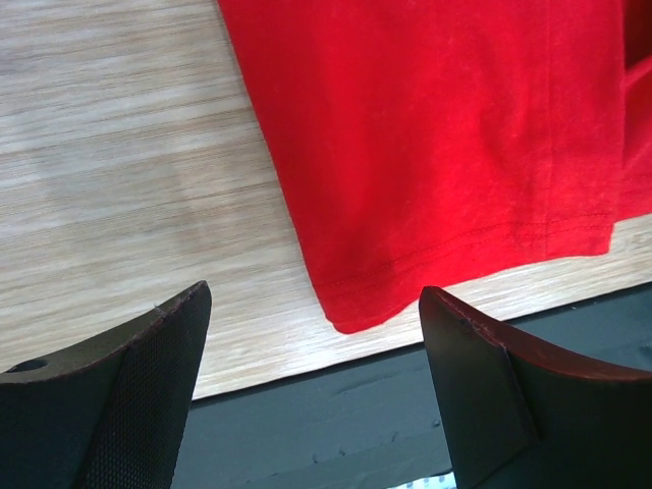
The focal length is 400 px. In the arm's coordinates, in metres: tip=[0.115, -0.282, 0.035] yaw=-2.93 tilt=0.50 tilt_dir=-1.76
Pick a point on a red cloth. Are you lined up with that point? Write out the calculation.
Red cloth: pixel (446, 137)
Spot straight below the gripper: (307, 270)
Error right in the image ≈ 0.055 m
Error up in the image ≈ 0.054 m
Image right, in the arm's axes = (cos(yaw), sin(yaw)) = (cos(-2.93), sin(-2.93)) = (-0.978, -0.210)
Image up, in the arm's axes = (-sin(yaw), cos(yaw)) = (0.210, -0.978)
Move = error right * image right + error up * image up = 0.055 * (-0.978, -0.210) + 0.054 * (0.210, -0.978) = (-0.042, -0.064) m
New position = tip + move = (0.115, -0.282) + (-0.042, -0.064) = (0.073, -0.346) m
Length of the move = sqrt((-0.042)^2 + (-0.064)^2) = 0.077 m
Lined up (within 0.02 m)? 0.077 >= 0.02, so no
